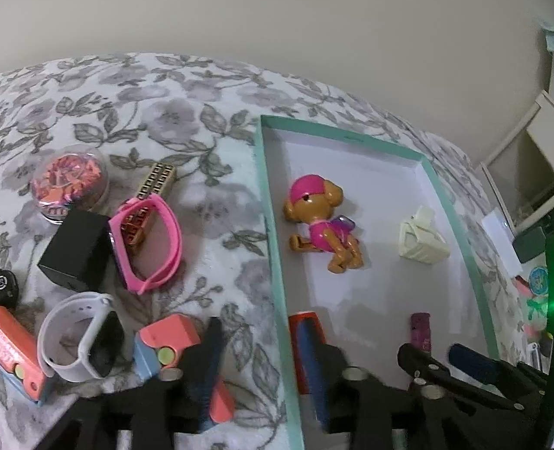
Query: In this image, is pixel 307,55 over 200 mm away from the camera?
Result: Yep
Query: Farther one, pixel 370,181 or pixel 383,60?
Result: Pixel 383,60, by depth.
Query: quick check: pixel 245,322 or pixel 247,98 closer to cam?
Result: Looks like pixel 245,322.
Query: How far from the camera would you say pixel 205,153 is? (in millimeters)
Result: It's roughly 240 mm from the lens.
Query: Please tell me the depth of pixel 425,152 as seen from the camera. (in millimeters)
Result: Roughly 387 mm from the viewpoint.
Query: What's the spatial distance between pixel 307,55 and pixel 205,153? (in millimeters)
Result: Straight line: 289 mm.
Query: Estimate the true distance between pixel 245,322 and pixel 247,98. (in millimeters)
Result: Roughly 270 mm in a straight line.
